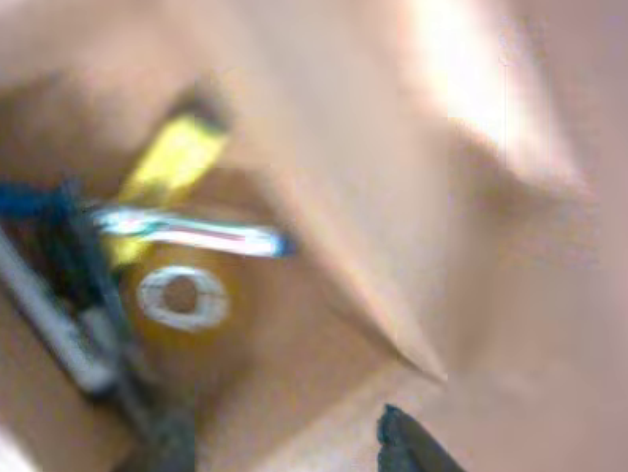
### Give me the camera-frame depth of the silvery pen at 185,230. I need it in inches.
11

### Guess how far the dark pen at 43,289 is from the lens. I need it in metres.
0.25

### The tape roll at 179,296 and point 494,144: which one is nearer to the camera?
tape roll at 179,296

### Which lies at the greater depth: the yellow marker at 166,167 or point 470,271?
point 470,271

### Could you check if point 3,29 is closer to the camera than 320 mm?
Yes.

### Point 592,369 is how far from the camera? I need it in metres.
0.39

